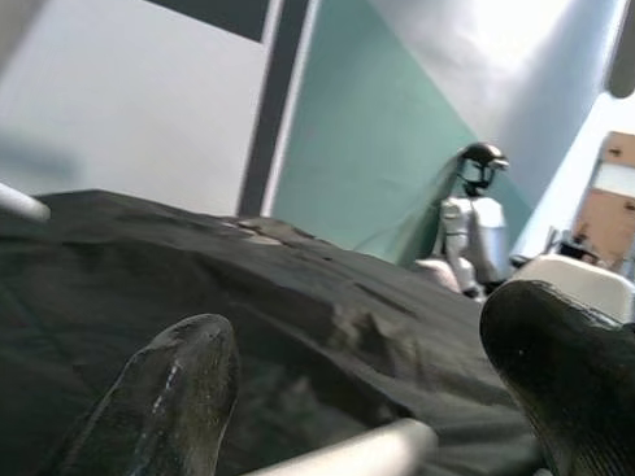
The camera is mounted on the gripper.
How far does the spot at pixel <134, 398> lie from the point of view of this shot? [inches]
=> 2.7 in
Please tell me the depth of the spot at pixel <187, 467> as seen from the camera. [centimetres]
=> 6.8 cm
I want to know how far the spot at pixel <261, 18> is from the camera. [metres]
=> 0.931 m
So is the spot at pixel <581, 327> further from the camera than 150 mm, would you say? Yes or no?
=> No
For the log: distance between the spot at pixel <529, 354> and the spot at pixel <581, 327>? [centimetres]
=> 1.1 cm
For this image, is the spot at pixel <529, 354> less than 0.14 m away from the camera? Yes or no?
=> Yes
